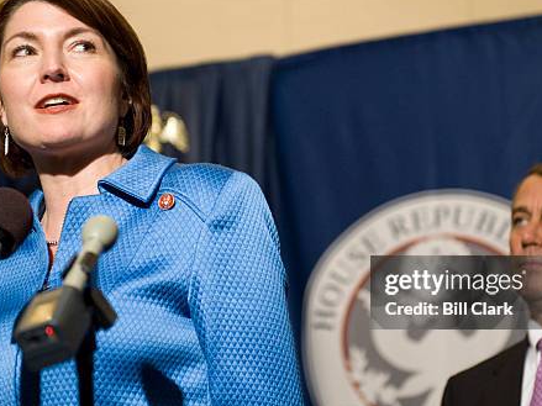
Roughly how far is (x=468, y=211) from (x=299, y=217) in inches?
29.1

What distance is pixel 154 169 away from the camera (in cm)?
164

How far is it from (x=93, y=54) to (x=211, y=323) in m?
0.49

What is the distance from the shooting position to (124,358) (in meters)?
1.45

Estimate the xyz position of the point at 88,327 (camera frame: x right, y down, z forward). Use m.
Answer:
(-0.20, 0.13, 1.19)

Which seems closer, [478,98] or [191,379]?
[191,379]

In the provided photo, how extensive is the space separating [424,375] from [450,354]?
5.0 inches

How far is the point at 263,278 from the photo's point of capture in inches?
59.2

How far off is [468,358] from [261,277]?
2.79m

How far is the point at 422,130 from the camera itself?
178 inches

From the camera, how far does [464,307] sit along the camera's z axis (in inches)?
162

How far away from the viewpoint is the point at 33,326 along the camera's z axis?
1115mm

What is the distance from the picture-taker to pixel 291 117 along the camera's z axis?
4.80 meters

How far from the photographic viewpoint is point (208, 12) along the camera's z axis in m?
5.41

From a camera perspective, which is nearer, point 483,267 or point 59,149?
point 59,149

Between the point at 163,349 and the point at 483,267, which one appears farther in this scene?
the point at 483,267

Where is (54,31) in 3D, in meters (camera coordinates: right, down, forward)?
(-0.33, -0.26, 1.69)

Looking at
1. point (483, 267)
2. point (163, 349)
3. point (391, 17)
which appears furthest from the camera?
point (391, 17)

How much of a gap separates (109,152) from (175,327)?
0.38 m

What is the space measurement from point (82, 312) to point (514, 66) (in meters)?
3.54

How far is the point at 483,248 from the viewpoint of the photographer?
4.19 meters

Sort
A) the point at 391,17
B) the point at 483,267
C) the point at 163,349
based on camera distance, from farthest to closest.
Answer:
the point at 391,17 > the point at 483,267 > the point at 163,349

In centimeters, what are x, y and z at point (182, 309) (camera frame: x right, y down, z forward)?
(-12, 15, 151)
